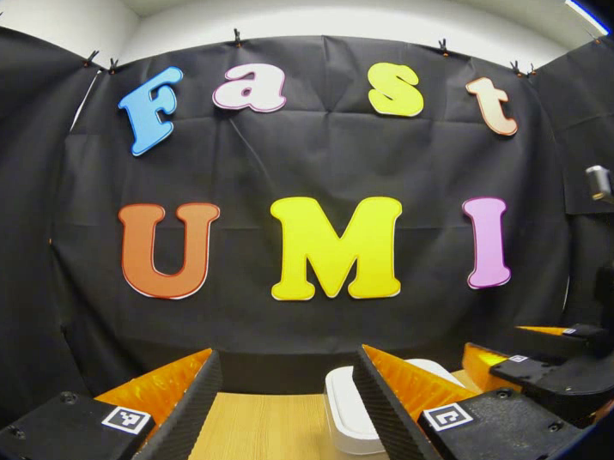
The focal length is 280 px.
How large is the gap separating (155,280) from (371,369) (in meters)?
0.612

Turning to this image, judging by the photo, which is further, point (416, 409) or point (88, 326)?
point (88, 326)

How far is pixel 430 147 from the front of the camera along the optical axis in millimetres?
676

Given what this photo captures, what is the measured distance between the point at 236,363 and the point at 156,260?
0.345 meters

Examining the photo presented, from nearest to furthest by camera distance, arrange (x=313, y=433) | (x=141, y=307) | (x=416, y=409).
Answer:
(x=416, y=409) → (x=313, y=433) → (x=141, y=307)

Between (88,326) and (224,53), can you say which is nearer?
(88,326)

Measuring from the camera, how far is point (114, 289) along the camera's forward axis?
0.559 m

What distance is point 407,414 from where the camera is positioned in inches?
2.80

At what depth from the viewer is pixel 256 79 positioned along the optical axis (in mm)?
683

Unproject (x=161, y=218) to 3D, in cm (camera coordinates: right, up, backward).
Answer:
(-36.5, 3.5, -61.2)

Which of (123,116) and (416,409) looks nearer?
(416,409)

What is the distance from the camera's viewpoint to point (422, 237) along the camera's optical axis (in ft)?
2.098

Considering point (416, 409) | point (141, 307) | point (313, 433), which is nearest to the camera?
point (416, 409)

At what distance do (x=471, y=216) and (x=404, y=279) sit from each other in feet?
0.868

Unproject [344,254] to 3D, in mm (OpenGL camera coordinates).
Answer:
(88, -64, -622)

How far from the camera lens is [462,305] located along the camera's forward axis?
1.990 feet

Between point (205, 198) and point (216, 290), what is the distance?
0.255 metres

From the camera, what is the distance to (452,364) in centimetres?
58.7

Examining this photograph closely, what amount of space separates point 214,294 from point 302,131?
0.508 metres

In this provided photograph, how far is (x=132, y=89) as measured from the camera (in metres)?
0.672

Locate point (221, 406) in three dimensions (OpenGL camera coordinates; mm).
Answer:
(-196, -472, -489)

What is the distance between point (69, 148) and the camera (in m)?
0.566

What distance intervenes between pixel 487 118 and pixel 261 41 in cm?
79.1
